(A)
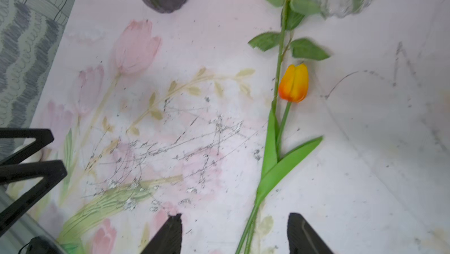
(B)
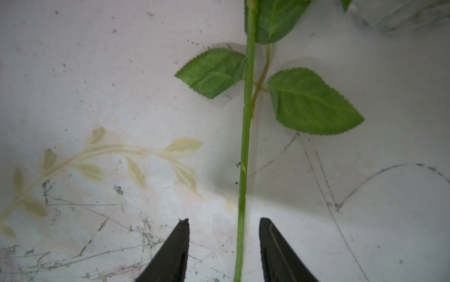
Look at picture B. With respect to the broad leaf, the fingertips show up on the left side of the frame.
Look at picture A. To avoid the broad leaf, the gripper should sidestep left.
